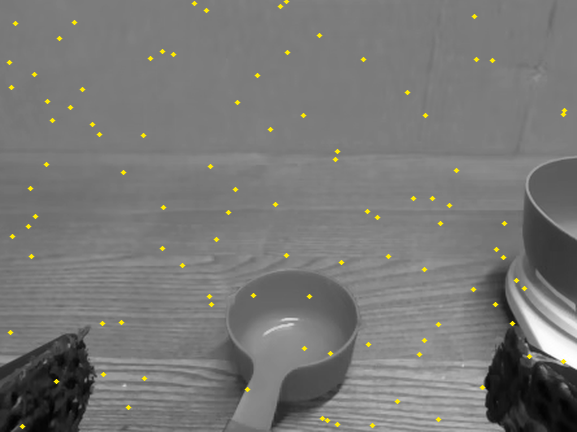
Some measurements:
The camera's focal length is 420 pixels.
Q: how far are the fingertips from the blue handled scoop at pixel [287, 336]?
22.2 centimeters in a straight line.
